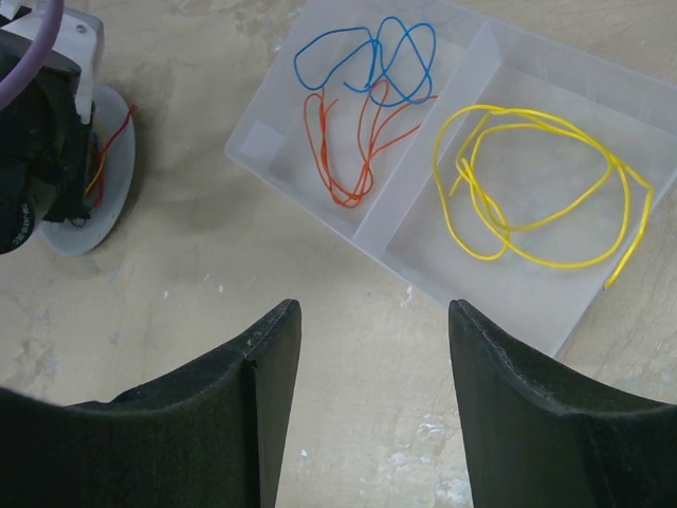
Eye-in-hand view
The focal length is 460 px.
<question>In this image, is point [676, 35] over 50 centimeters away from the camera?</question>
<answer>No.</answer>
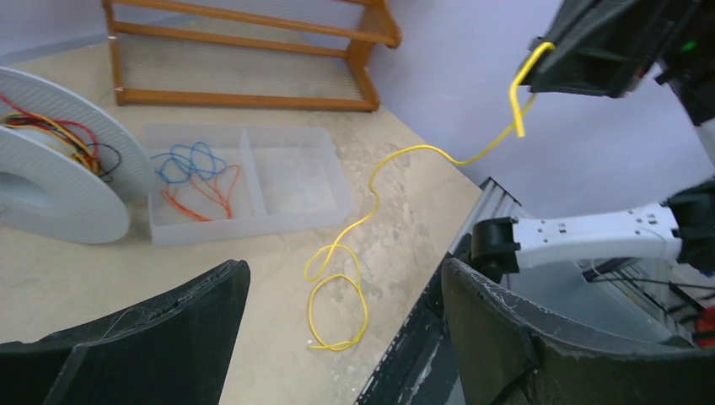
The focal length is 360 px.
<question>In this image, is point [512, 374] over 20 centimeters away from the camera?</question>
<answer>No.</answer>
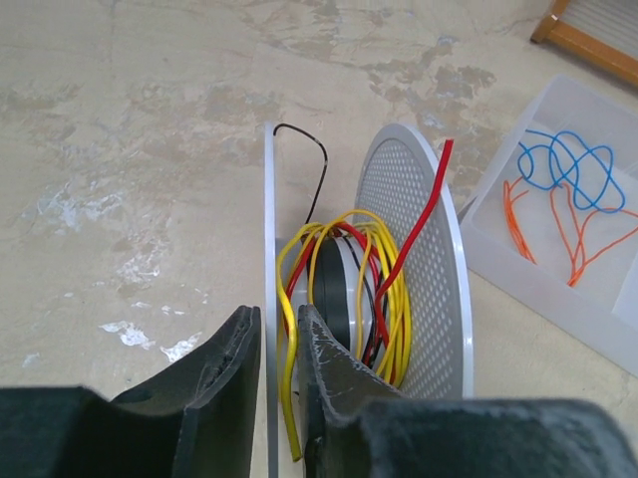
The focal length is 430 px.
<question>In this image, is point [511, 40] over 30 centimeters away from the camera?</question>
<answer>Yes.</answer>
